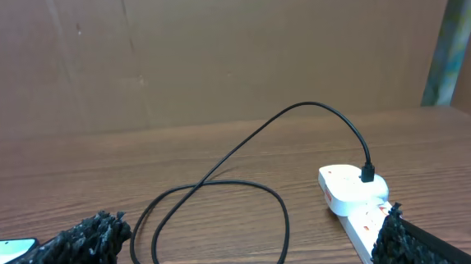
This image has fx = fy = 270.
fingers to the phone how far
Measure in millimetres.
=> 374 millimetres
